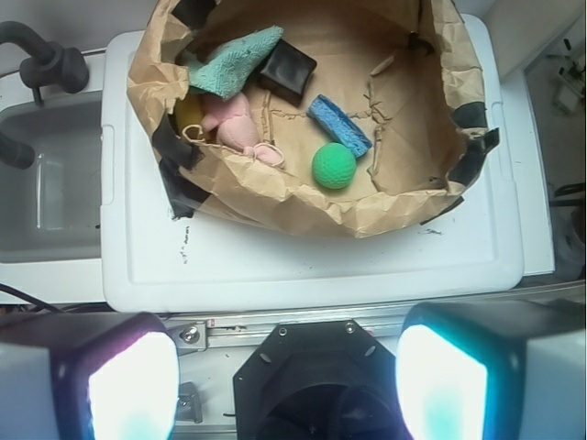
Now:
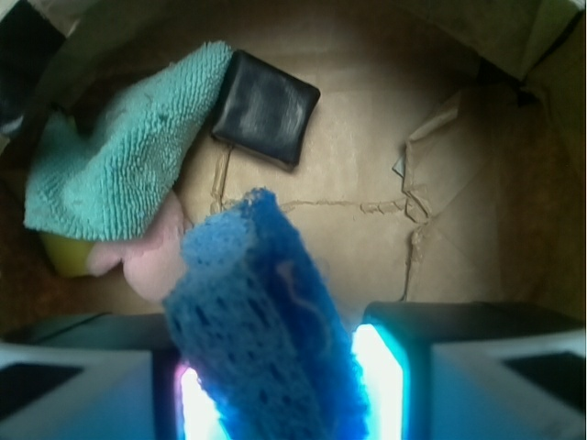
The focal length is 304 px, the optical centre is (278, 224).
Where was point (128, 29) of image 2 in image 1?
[229, 13]
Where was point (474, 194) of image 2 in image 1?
[411, 108]
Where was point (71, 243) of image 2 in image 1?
[191, 114]
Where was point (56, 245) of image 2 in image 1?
[182, 117]
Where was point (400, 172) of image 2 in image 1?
[367, 96]
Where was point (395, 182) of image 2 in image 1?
[365, 102]
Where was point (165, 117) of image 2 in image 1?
[249, 52]
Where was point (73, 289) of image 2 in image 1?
hidden
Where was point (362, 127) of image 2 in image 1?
[346, 73]
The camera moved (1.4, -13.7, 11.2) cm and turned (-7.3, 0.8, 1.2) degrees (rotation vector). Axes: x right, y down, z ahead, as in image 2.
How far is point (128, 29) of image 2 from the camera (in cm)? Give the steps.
In image 1: (229, 13)
Lens distortion: too large to triangulate
Estimated depth ≈ 12.6 cm
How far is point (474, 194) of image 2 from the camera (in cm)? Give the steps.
In image 1: (411, 108)
Lens distortion: too large to triangulate
Estimated depth ≈ 16.6 cm
